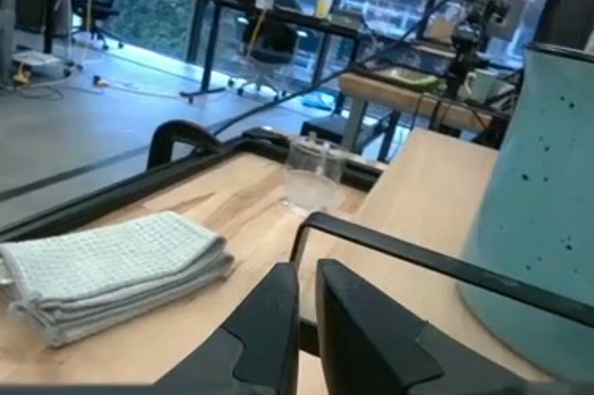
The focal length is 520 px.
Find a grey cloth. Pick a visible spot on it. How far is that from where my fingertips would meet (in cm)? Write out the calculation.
Where the fingertips would meet: at (303, 284), depth: about 11.0 cm
Grey cloth: at (94, 276), depth: about 38.8 cm
Ahead = object depth - fingertip depth = 38.8 - 11.0 = 27.8 cm
Right of the fingertips: about -13.2 cm
Down from the fingertips: about 4.3 cm
Straight-line distance = sqrt(ahead^2 + right^2 + down^2) = sqrt(27.8^2 + (-13.2)^2 + 4.3^2) = 31.1 cm
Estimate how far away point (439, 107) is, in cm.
200.6
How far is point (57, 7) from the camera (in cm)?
465.8
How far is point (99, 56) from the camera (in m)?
5.119
